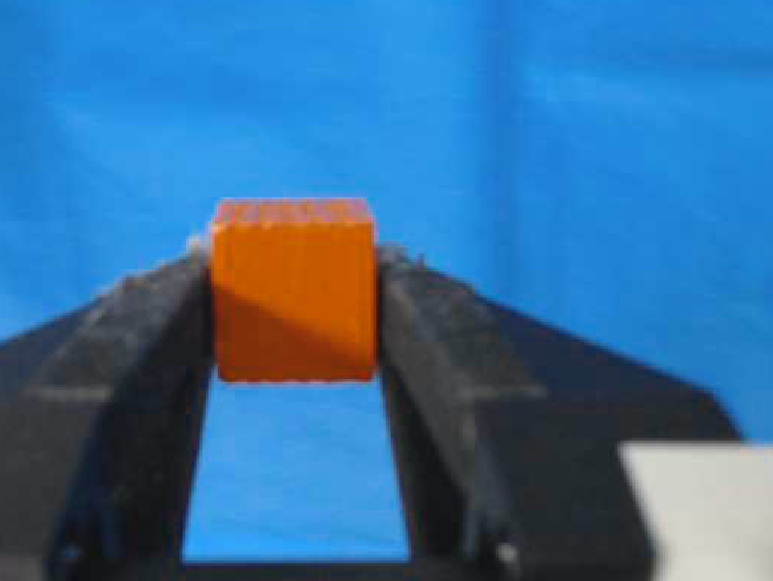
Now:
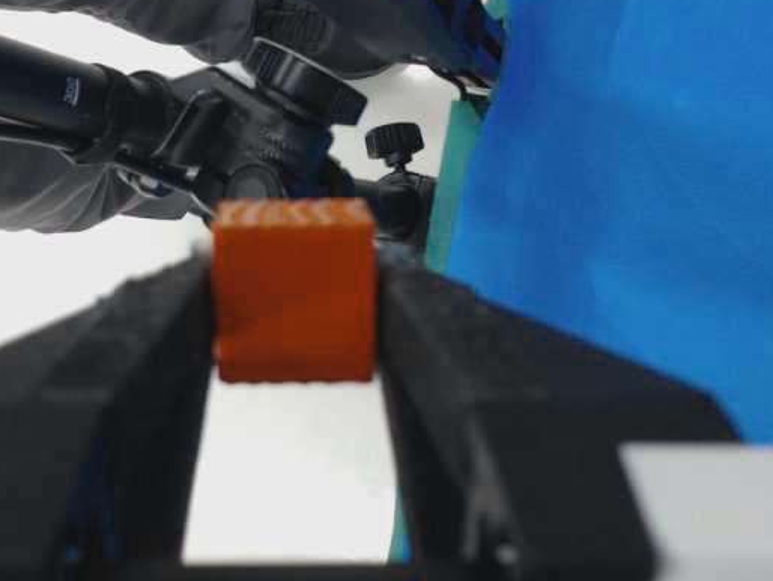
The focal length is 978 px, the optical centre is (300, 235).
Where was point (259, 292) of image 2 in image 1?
moved
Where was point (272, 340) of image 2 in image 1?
moved
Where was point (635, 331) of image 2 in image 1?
[114, 158]
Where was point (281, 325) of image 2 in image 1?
moved
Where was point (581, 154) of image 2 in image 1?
out of view
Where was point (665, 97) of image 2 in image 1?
out of view
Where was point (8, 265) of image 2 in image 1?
out of view
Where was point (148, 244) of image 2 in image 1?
out of view
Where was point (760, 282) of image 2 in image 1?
[223, 82]
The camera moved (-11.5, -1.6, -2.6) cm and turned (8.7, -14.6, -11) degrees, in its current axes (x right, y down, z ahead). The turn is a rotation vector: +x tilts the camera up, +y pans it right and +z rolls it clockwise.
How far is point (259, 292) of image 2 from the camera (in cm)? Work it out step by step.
In image 1: it moved, so can't triangulate
Depth ~ 14.8 cm
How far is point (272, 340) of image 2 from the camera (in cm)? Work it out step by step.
In image 1: it moved, so can't triangulate
Depth ~ 15.0 cm
